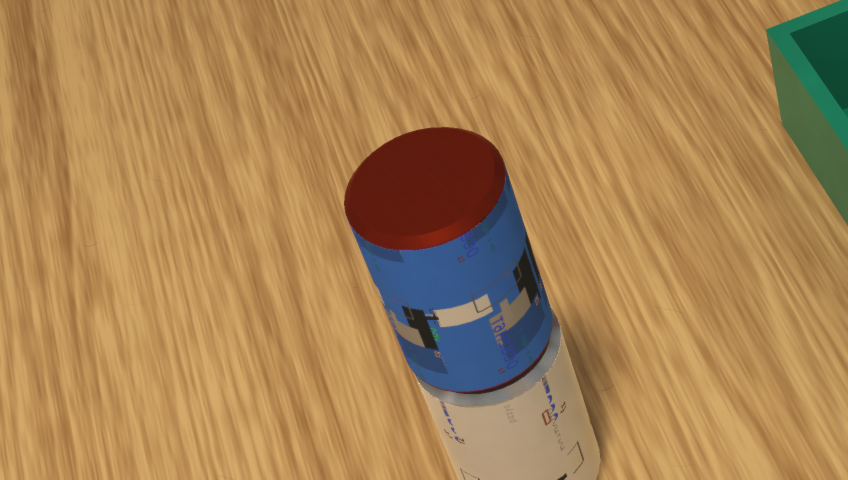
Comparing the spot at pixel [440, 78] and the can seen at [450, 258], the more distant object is the spot at pixel [440, 78].
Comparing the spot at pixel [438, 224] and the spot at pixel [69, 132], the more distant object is the spot at pixel [69, 132].
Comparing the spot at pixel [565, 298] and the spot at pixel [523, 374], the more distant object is the spot at pixel [565, 298].
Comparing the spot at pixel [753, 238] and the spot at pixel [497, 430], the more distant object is the spot at pixel [753, 238].
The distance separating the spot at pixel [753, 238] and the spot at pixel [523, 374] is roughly 22.5 cm.
